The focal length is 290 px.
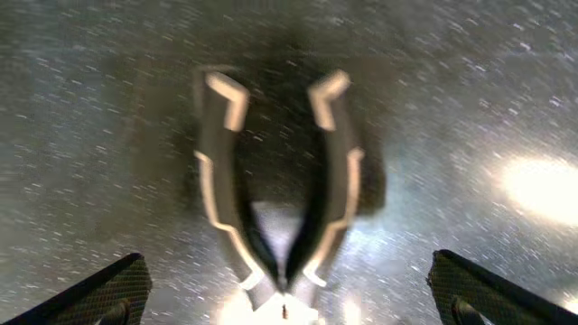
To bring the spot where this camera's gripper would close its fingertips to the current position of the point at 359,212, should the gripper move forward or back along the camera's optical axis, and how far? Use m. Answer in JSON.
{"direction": "forward", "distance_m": 0.026}

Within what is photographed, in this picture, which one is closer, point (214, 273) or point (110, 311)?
point (110, 311)

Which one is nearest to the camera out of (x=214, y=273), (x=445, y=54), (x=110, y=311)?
(x=110, y=311)

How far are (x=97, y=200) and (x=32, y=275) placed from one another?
0.157ft

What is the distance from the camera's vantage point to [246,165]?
11.3cm

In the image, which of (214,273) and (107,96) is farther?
(214,273)

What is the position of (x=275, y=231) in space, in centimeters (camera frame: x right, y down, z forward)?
(-0.3, 2.9, 12.3)

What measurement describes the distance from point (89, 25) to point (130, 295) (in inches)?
3.48

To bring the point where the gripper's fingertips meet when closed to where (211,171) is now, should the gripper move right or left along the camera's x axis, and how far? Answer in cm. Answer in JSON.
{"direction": "left", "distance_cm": 2.4}

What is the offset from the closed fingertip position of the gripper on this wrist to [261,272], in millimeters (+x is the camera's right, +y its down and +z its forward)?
(-8, 5, 13)

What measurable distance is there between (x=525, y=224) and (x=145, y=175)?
0.535 feet

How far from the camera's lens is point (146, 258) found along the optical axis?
0.123m

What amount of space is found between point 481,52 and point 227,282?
137 mm

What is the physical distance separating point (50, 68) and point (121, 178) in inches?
1.73

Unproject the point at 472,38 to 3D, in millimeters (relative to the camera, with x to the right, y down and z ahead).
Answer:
(69, -45, 105)

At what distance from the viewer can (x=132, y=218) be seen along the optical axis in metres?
0.117

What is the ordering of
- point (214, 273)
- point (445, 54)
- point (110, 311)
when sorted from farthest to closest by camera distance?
point (214, 273), point (445, 54), point (110, 311)

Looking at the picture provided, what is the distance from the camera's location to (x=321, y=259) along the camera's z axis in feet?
0.360

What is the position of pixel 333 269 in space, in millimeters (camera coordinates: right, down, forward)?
(23, 47, 130)

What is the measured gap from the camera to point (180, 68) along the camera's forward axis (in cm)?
10.1

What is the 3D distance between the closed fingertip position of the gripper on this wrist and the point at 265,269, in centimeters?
1.8

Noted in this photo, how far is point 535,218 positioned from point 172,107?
160 millimetres

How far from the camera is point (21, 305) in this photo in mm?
127

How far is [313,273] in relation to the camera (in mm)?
111

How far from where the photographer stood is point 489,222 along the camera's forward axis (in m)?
0.128

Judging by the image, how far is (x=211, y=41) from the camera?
0.099 meters

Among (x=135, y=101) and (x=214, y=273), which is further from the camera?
(x=214, y=273)
